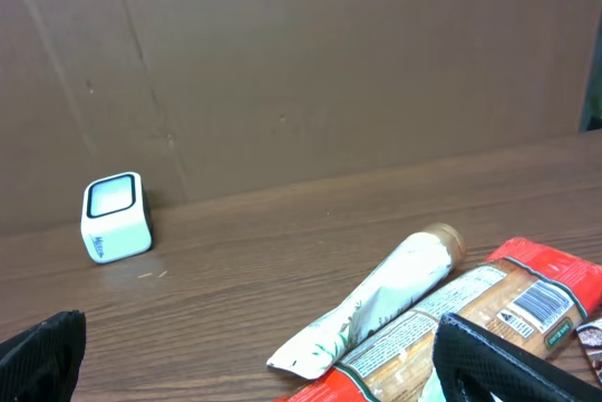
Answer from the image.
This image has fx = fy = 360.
From the camera's view, to reach the white tube near (372,307), which way must the scanner near (116,218) travel horizontally? Return JSON. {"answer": "right"}
The scanner near (116,218) stays put; if you carried the barcode near (540,304) there, would you move it right or left across the image? Return JSON. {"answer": "left"}
Is the 6.6 centimeters finger gap too small to fit the scanner near (116,218)? Return JSON. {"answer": true}
When the scanner near (116,218) is the comparison point, does the white tube near (372,307) sit closer to the camera or farther from it? Return JSON. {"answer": "closer"}
Which way does the barcode near (540,304) need to move relative to the camera to reach the scanner near (116,218), farther or closer? Return JSON. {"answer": "farther"}
Judging by the image, which way, down or up, should the scanner near (116,218) go to reach the white tube near (372,307)? Return JSON. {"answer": "down"}
Should the scanner near (116,218) go down or up in the frame in order to reach the barcode near (540,304)? Return JSON. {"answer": "down"}
